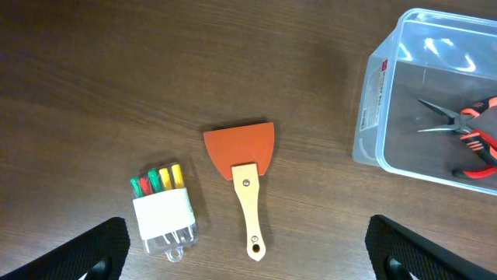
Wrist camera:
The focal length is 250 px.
To avoid a collision with the orange scraper, should the gripper sidestep left or right?
1: right
2: left
1: right
If the gripper's fingertips can go 50 centimetres, is the wooden handle close enough to reach in a straight line?
1: No
2: Yes
2: Yes
